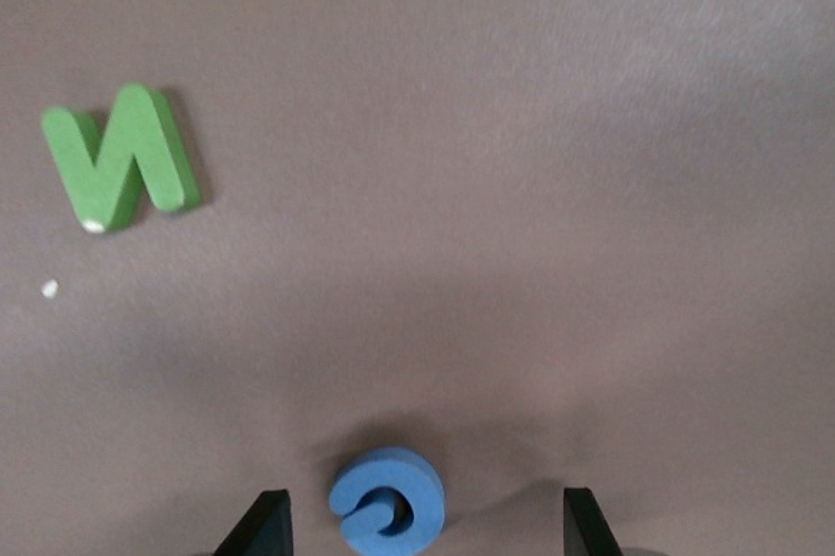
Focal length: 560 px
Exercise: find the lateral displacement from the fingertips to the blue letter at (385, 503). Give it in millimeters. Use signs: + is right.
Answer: -11
